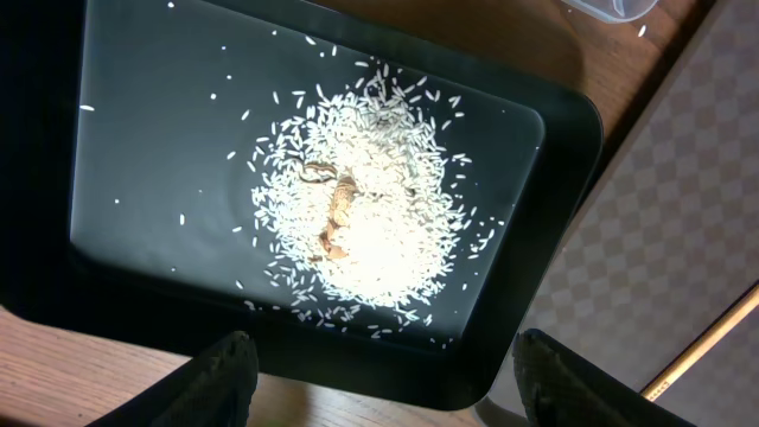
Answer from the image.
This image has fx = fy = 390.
The lateral shift required before the jaws line up with the black tray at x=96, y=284 is 17.1 centimeters to the left.
Moving straight along its axis, the tool tip reaches the level of the black tray after 11.6 centimeters.
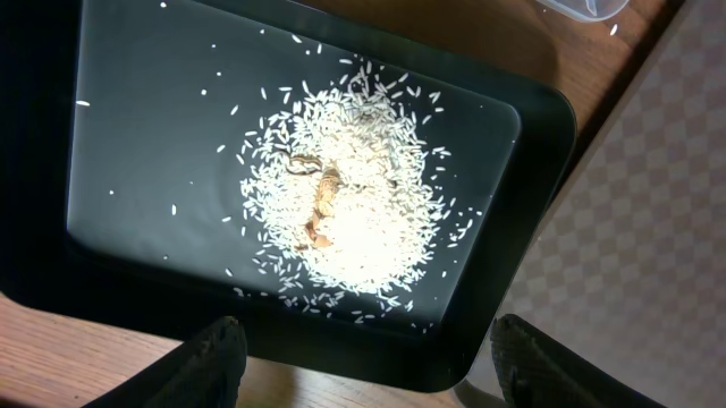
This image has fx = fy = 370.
The lateral shift required before the jaws line up with the black tray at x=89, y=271 is 17.3 centimeters to the left.
Moving straight along its axis, the tool tip reaches the level of the black tray after 11.6 centimeters.
